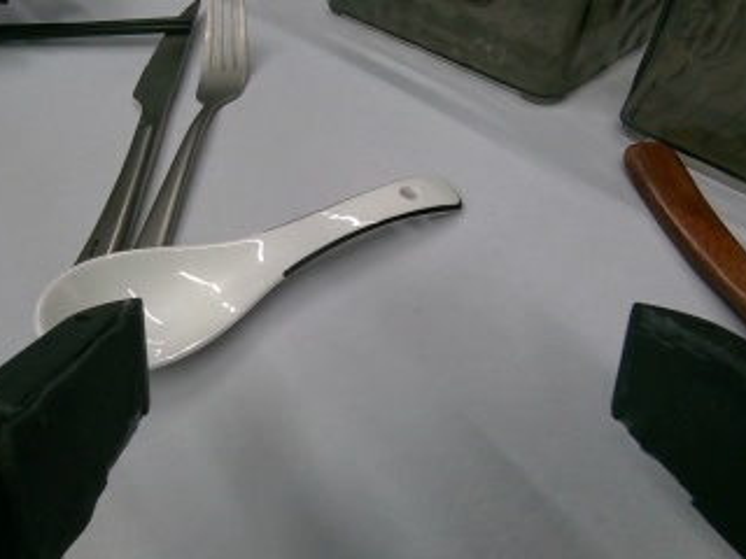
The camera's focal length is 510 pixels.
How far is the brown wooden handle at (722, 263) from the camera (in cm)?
14.9
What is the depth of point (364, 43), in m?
0.253
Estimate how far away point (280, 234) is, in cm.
15.6
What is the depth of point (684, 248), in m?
0.151
